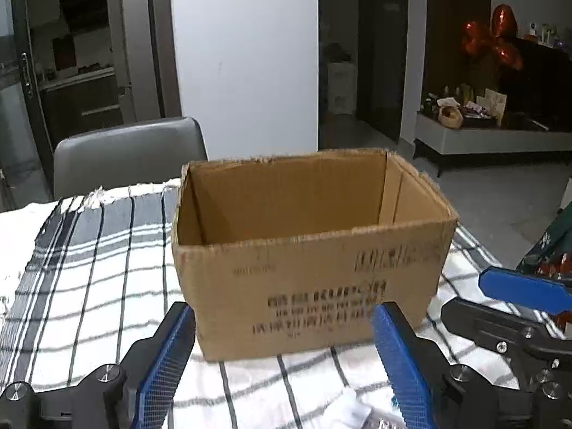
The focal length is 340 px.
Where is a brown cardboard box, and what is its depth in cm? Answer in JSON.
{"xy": [289, 250], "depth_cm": 23.7}
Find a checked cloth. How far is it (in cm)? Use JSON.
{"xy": [97, 284], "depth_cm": 40.5}
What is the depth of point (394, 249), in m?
0.25
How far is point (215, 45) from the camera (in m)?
1.19
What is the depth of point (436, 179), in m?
2.22
